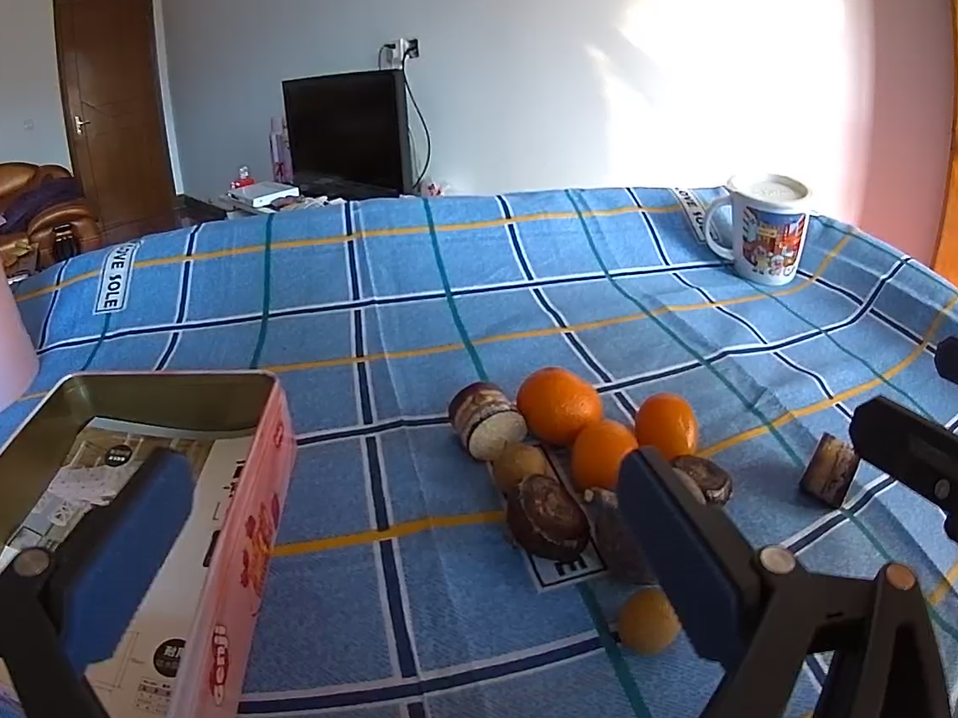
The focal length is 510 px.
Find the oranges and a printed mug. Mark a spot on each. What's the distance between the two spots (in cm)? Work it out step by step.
Oranges: pixel (557, 403), depth ≈ 24.9 cm
Printed mug: pixel (764, 228), depth ≈ 39.9 cm
Difference across the image ≈ 29.6 cm
Depth difference = 39.9 - 24.9 = 15.0 cm
Total distance = √(difference across the image² + depth difference²) = √(29.6² + 15.0²) = 33.2 cm
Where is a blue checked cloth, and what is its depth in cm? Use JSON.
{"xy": [401, 310], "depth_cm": 42.0}
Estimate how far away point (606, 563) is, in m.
0.189
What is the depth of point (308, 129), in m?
2.015
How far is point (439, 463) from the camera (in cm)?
25.9
